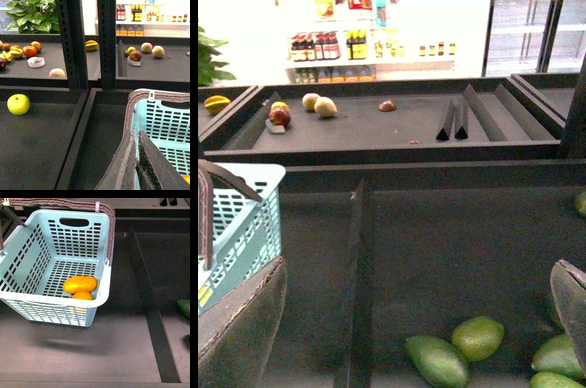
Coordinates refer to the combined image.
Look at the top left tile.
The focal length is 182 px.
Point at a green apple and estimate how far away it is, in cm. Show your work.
Position in the image: (18, 104)
Edges: (18, 93), (18, 115)
Size in the image = 115 - 93 = 22 px
True size ≈ 8.9 cm
Distance = focal length * true size / size in the image = 182 * 8.9 / 22 = 73.6 cm
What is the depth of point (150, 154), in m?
0.079
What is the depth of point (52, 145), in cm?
61.7
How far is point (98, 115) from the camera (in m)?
0.751
